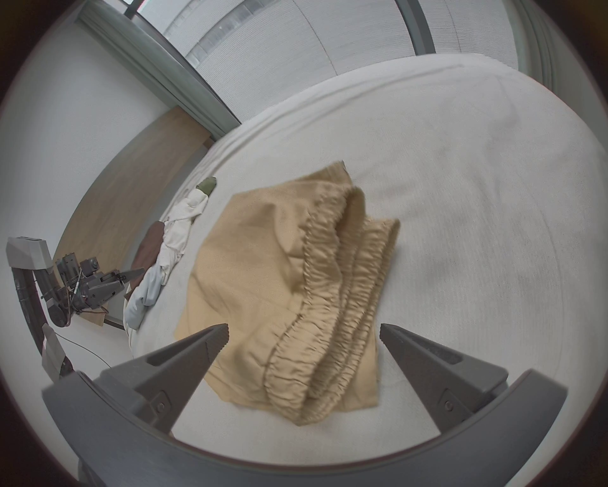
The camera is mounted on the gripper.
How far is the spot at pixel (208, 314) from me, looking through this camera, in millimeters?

149 mm

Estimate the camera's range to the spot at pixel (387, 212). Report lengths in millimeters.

141 mm

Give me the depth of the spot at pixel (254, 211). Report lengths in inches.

7.2 in

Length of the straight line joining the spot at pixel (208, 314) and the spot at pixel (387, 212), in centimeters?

20.5 cm

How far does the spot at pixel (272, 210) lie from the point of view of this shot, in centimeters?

16.9 cm

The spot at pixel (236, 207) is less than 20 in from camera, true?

yes

